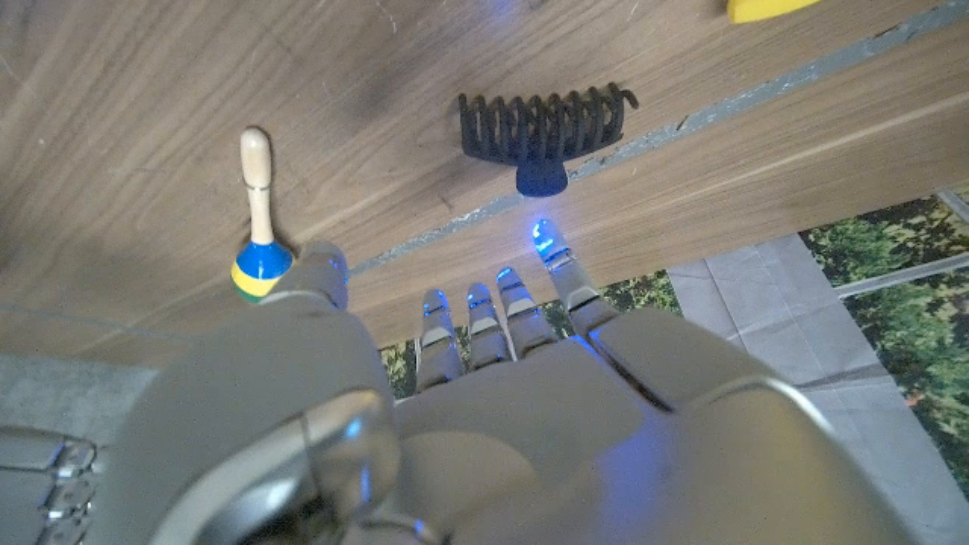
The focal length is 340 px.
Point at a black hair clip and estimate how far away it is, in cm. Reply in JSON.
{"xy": [536, 124], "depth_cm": 21.5}
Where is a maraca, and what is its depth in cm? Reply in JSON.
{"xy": [258, 227], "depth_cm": 28.1}
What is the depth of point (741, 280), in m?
0.432
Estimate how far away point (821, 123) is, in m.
0.268
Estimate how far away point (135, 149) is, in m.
0.235
